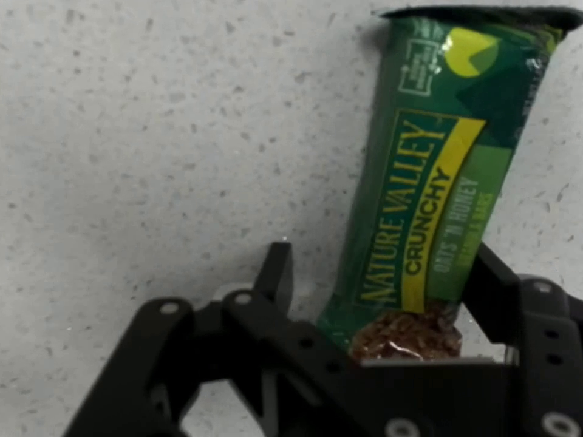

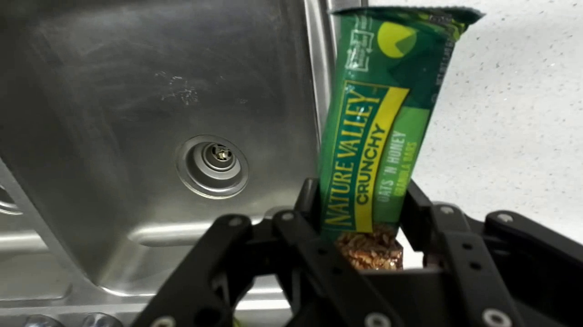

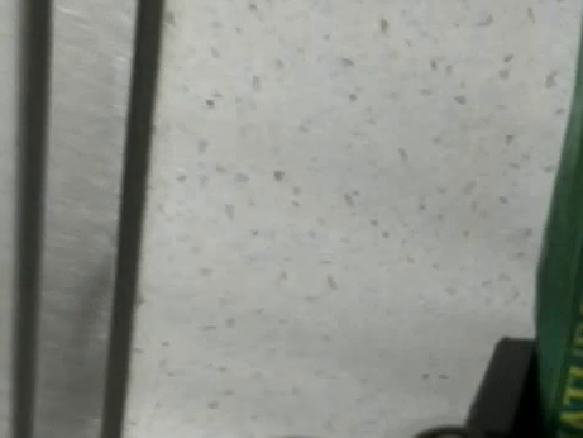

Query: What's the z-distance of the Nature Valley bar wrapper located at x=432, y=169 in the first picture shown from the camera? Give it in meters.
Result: Around 0.128 meters.
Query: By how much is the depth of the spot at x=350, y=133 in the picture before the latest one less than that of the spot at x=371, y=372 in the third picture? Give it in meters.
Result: 0.170 meters.
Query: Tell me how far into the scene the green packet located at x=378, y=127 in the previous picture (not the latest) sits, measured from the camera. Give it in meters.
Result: Around 0.126 meters.
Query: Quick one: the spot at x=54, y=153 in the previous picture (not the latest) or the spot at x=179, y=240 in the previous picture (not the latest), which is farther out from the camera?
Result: The spot at x=179, y=240 in the previous picture (not the latest).
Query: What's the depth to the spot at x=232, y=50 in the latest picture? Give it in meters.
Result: Around 0.265 meters.
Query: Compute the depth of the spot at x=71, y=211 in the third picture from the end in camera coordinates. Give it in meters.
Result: Around 0.149 meters.
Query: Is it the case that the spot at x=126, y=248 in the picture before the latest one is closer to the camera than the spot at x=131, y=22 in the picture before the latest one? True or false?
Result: False.
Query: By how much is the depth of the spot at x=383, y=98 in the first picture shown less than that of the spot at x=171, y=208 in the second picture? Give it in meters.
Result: 0.432 meters.
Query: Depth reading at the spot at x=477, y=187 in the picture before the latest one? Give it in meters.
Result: Around 0.347 meters.
